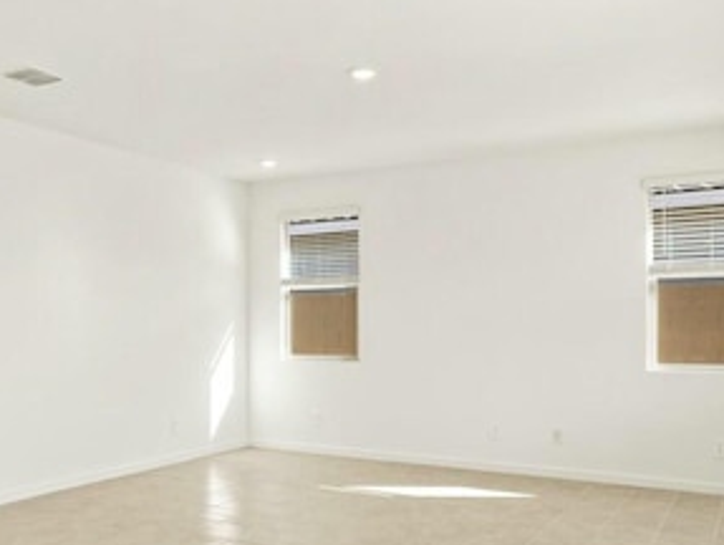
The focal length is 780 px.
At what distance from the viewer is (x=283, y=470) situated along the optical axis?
6429mm

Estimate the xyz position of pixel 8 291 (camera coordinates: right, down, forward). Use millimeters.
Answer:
(-2466, 137, 5282)

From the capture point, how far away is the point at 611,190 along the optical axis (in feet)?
20.4

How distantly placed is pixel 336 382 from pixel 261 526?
8.97ft

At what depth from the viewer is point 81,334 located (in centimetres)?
585

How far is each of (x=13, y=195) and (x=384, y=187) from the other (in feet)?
10.5

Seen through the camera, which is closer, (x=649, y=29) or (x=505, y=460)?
(x=649, y=29)

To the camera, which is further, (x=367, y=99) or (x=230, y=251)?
(x=230, y=251)

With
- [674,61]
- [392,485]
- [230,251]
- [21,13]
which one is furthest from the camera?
[230,251]

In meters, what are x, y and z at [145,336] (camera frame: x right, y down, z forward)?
(-1.84, 0.55, 6.45)

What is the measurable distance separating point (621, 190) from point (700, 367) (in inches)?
56.4

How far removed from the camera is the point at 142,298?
21.1 feet

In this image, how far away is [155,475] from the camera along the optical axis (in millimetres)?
6131

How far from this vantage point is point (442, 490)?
227 inches

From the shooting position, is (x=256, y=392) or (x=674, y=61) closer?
(x=674, y=61)

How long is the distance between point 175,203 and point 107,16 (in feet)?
10.9

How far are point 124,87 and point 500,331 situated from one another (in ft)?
11.6

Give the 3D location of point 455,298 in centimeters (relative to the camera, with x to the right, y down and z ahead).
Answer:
(77, 25, 675)

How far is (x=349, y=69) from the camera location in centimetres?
447

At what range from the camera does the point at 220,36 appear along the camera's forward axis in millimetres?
3924

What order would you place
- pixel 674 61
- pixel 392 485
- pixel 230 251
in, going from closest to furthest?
pixel 674 61, pixel 392 485, pixel 230 251

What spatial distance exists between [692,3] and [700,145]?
96.5 inches

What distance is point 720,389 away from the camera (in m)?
5.79
